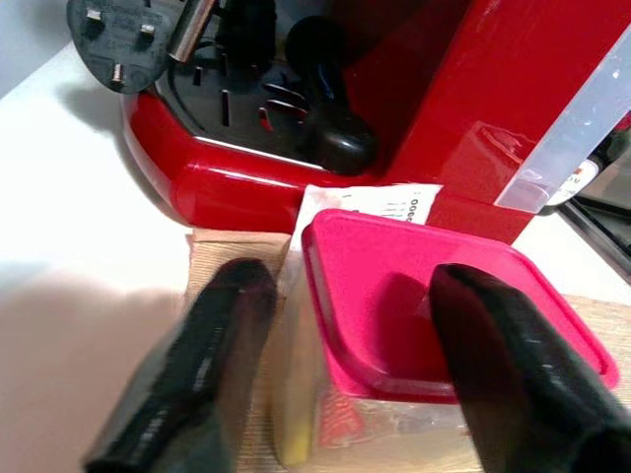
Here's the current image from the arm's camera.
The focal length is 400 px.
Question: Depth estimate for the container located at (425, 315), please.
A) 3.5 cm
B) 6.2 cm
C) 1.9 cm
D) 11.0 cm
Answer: D)

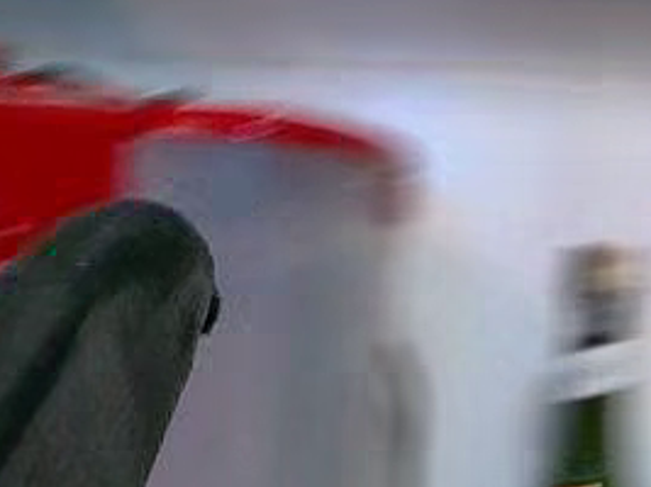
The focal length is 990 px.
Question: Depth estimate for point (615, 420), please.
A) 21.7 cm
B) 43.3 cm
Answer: B)

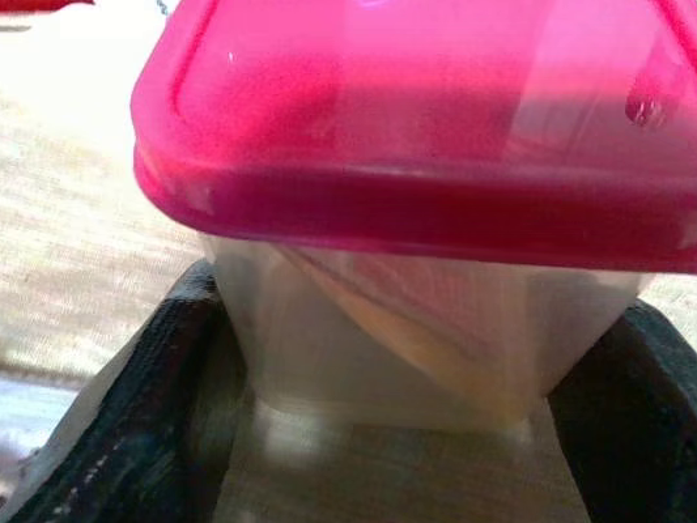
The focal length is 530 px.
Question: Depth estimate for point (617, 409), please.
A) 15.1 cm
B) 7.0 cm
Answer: B)

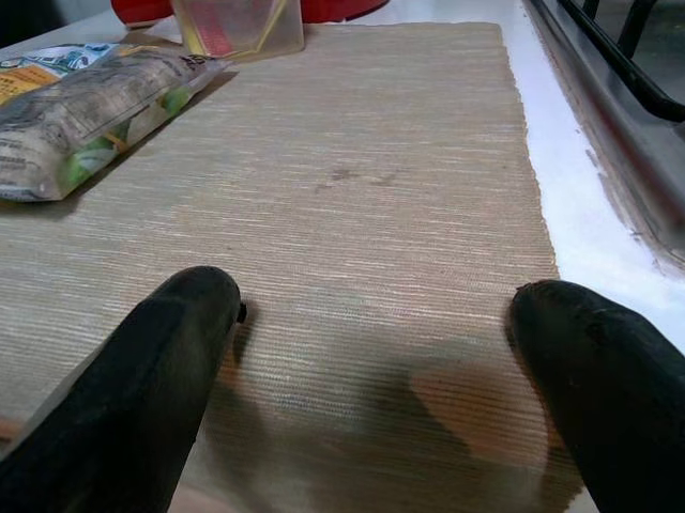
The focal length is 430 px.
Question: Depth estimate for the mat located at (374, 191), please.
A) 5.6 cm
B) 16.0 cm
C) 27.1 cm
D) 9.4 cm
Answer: B)

